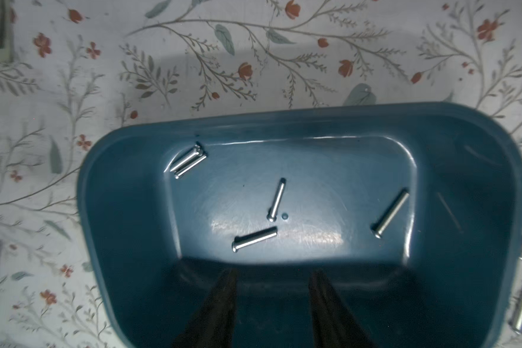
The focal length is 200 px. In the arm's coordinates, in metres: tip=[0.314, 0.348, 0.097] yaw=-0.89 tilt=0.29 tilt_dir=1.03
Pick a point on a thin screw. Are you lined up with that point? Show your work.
Thin screw: at (273, 211)
Where the gripper would land: (286, 209)
Gap right in the image ~ -0.012 m
Gap up in the image ~ -0.001 m
Image right, in the arm's axes = (cos(yaw), sin(yaw)) = (cos(-0.89), sin(-0.89)) = (0.629, -0.777)
Image up, in the arm's axes = (-sin(yaw), cos(yaw)) = (0.777, 0.629)
Move = gap right * image right + gap up * image up = -0.012 * (0.629, -0.777) + (-0.001) * (0.777, 0.629) = (-0.008, 0.009) m
New position = tip + move = (0.314, 0.348) + (-0.008, 0.009) = (0.306, 0.357) m
Distance to move = sqrt((-0.008)**2 + 0.009**2) = 0.012 m
Lined up (within 0.02 m)? 0.012 < 0.02, so yes
